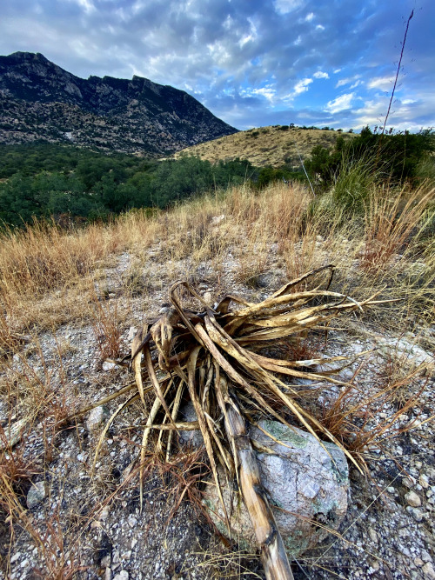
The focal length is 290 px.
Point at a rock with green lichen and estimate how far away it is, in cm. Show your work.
Location: (291, 489)
Endpoints: (223, 532), (344, 456)
Size in the image = sqrt((344 - 223)^2 + (532 - 456)^2) = 143 px
Physical size: about 35.0 cm
Distance from the camera = focal length * physical size / size in the image = 290 * 35.0 / 143 = 71.0 cm
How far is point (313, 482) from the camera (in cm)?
70.4
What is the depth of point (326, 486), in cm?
70.3
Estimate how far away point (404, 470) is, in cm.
72.4
